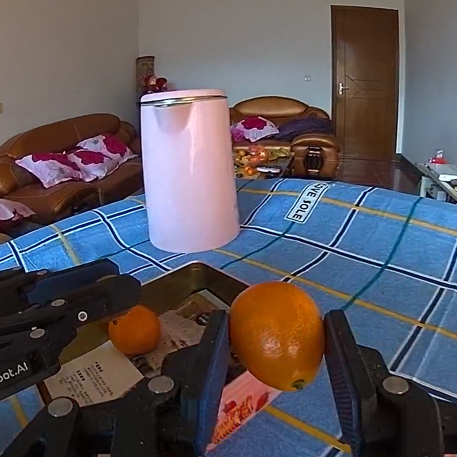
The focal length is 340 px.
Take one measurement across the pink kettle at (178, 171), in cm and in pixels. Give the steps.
Physical size ≈ 12.3 cm
Opposite edges: (143, 175), (232, 166)
Apparent size = √((232 − 143)² + (175 − 166)²) = 89 px
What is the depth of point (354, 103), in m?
4.12
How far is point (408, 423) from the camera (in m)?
0.06
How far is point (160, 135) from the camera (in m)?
0.40
